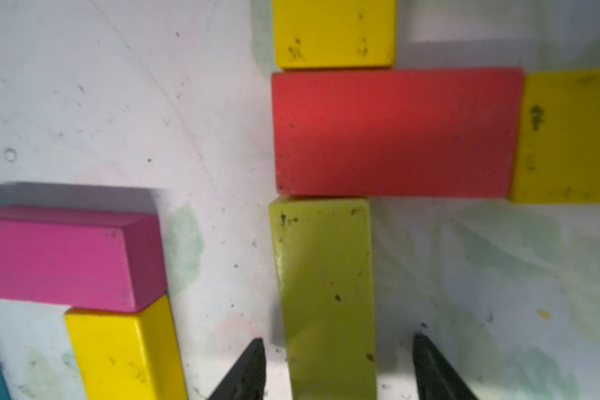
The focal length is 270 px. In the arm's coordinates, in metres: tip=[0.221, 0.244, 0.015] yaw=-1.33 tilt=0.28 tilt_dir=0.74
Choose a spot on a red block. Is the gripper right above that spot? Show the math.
Red block: pixel (392, 132)
Where the gripper would land: (331, 345)
Gap right in the image ≈ 0.017 m
Gap up in the image ≈ 0.069 m
Image right, in the arm's axes = (cos(yaw), sin(yaw)) = (cos(-1.33), sin(-1.33)) = (0.238, -0.971)
Image up, in the arm's axes = (-sin(yaw), cos(yaw)) = (0.971, 0.238)
Move = gap right · image right + gap up · image up = 0.017 · (0.238, -0.971) + 0.069 · (0.971, 0.238) = (0.071, 0.000) m
Goal = tip + move = (0.221, 0.244) + (0.071, 0.000) = (0.292, 0.244) m
Length of the move = √(0.071² + 0.000²) = 0.071 m
Lined up (within 0.02 m)? 0.071 ≥ 0.02, so no
